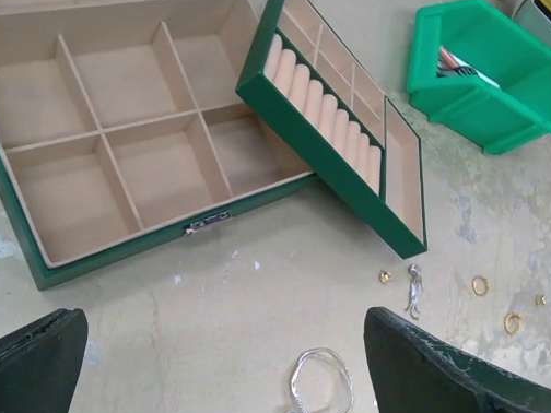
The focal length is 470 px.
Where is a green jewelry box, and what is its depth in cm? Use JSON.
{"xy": [306, 86], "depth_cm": 35.2}
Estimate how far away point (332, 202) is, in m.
0.451
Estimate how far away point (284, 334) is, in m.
0.394
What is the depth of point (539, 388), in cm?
8.7
